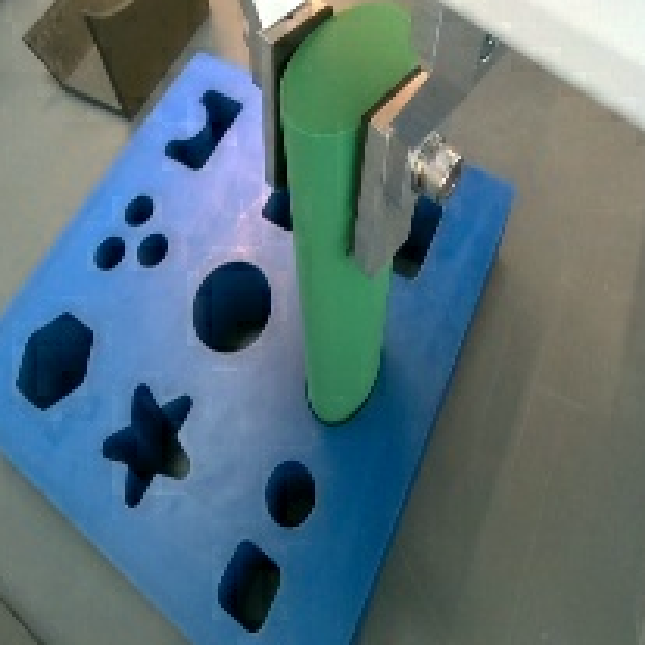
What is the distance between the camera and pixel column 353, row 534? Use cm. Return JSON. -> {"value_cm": 21.0}
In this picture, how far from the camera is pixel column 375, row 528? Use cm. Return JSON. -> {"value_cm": 21.0}
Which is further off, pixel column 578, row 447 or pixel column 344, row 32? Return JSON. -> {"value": "pixel column 578, row 447"}
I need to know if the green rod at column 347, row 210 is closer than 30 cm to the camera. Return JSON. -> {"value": true}
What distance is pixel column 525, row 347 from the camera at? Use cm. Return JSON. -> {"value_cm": 28.9}
